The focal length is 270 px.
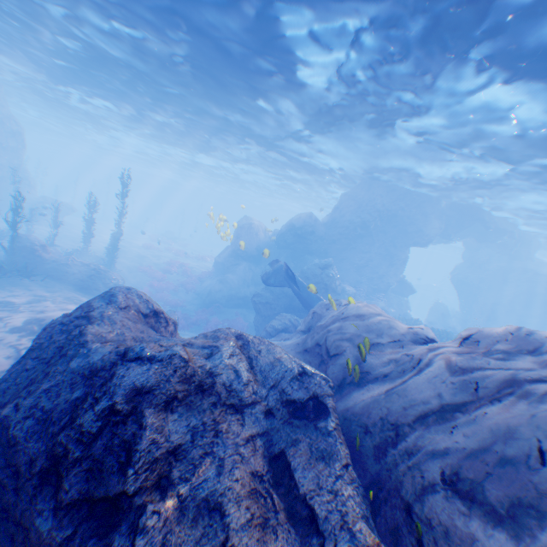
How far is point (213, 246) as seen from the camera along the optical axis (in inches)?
2320

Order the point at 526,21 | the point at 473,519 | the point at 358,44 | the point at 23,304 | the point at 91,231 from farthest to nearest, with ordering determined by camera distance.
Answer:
the point at 91,231 → the point at 23,304 → the point at 358,44 → the point at 526,21 → the point at 473,519

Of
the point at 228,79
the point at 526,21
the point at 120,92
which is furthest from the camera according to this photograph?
the point at 120,92

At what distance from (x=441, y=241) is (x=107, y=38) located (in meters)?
32.5

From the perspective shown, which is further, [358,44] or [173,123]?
[173,123]

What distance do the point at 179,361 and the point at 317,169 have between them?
25246 mm

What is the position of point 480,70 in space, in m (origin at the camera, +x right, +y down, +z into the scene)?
(6.87, -6.73, 9.07)

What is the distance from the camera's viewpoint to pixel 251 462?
364 cm

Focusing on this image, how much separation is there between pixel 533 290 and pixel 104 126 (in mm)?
49978

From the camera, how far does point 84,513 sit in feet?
9.21

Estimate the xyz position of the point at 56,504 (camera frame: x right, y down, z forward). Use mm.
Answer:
(-2166, 2311, 2734)

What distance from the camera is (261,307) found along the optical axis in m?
18.3

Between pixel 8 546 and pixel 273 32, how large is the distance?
13843mm

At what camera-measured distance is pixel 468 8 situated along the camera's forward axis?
283 inches

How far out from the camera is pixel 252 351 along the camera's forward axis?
5.17m

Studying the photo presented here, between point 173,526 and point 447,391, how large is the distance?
4.07m

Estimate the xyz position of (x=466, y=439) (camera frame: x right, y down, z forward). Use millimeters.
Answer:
(2417, 2085, 3430)

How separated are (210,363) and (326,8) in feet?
34.9

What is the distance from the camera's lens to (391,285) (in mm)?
24938

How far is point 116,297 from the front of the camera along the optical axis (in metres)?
5.73

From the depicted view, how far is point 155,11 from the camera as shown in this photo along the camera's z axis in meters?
10.5

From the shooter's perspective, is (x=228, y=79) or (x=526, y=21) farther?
(x=228, y=79)

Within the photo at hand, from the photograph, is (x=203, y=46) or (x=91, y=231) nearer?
(x=203, y=46)
